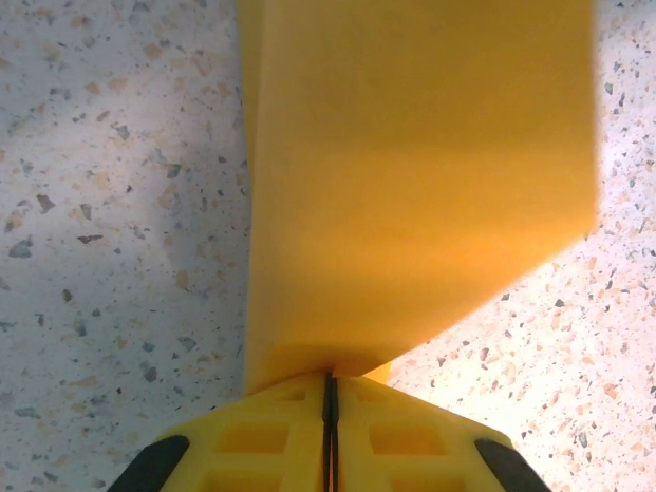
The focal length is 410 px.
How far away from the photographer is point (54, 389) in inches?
3.22

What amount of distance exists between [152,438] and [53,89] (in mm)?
73

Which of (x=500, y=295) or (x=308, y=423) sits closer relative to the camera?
(x=308, y=423)

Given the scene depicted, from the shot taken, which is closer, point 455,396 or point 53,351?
point 53,351

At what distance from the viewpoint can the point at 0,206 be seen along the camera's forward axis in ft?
0.248

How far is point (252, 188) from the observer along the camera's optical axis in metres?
0.088

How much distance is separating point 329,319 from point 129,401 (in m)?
0.045

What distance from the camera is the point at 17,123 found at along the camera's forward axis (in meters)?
0.075

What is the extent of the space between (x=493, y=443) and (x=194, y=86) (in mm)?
83

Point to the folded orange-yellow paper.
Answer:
(410, 170)

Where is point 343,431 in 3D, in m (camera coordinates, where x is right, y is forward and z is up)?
(0.003, 0.065, -0.029)

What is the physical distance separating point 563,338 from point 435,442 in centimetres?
7.1

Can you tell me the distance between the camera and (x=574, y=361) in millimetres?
117

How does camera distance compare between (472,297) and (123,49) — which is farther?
(472,297)

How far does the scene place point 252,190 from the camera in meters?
0.088

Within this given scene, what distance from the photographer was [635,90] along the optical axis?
0.365 feet

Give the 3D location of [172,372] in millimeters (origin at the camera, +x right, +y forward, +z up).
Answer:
(-33, 88, -27)

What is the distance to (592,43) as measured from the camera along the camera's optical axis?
105mm
